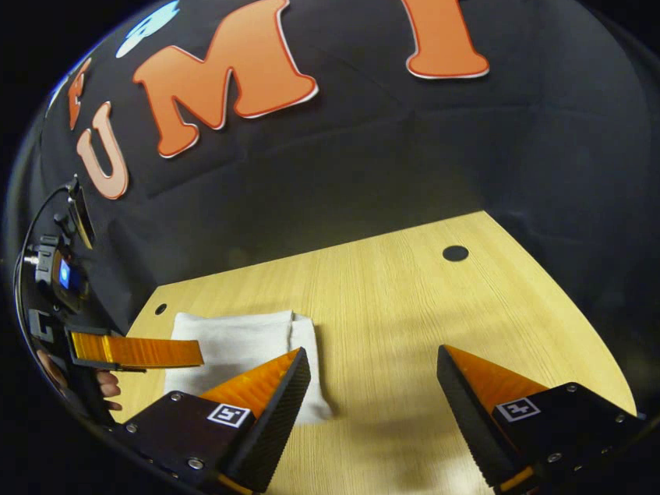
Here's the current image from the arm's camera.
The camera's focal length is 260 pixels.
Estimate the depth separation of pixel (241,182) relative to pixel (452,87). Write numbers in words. seventeen centimetres
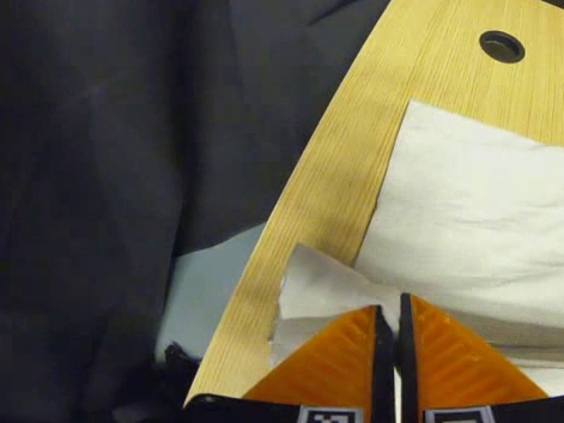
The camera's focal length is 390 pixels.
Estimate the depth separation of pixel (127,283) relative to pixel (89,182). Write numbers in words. twenty-two centimetres
